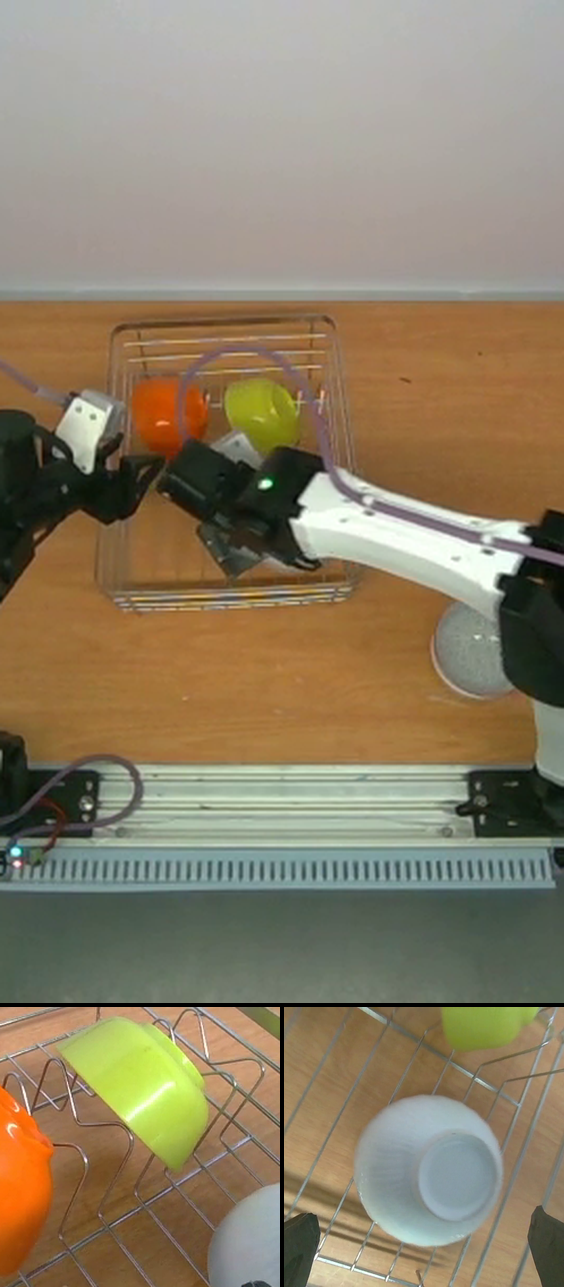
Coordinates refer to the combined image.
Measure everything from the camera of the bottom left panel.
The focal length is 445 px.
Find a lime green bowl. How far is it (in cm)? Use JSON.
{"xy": [144, 1084], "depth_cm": 24.1}
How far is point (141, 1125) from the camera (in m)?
0.24
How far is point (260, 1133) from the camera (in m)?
0.39
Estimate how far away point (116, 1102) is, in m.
0.24
